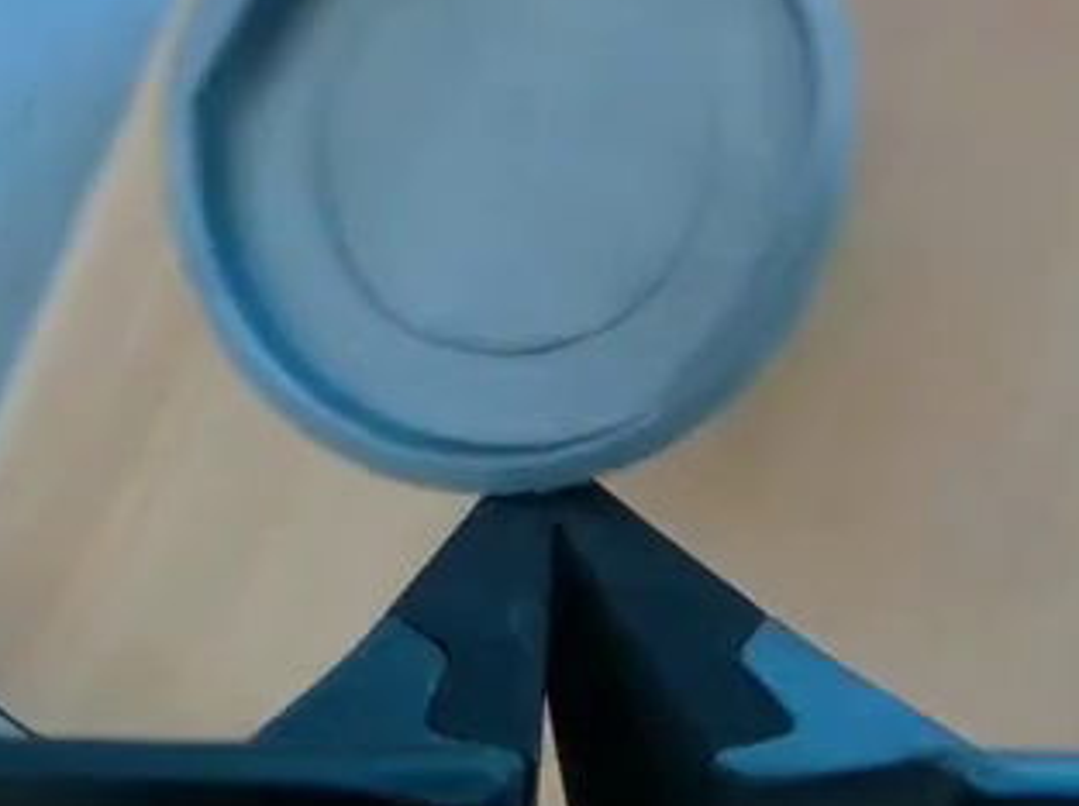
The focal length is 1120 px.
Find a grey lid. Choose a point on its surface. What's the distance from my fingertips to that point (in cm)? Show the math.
Where the fingertips would meet: pixel (538, 524), depth ~ 11.0 cm
Grey lid: pixel (511, 77), depth ~ 10.4 cm
Forward = object depth - fingertip depth = 10.4 - 11.0 = -0.6 cm
Right of the fingertips ~ -0.3 cm
Down from the fingertips ~ -4.3 cm
Distance = sqrt(forward**2 + right**2 + down**2) = sqrt((-0.6)**2 + (-0.3)**2 + (-4.3)**2) = 4.4 cm
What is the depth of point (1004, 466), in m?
0.162
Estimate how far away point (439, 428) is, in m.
0.105
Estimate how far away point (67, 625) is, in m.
0.211
